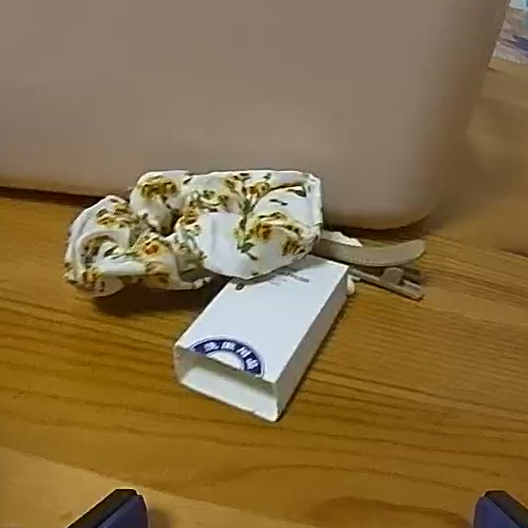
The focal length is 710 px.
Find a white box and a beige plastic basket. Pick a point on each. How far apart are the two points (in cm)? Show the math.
White box: at (249, 347), depth ≈ 19.2 cm
Beige plastic basket: at (80, 26), depth ≈ 20.0 cm
Gap in the image plane ≈ 11.6 cm
Depth gap = 20.0 − 19.2 = 0.8 cm
Total distance = √(gap in the image plane² + depth gap²) = √(11.6² + 0.8²) = 11.6 cm
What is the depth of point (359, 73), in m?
0.213
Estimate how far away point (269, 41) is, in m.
0.204
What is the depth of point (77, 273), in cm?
19.5
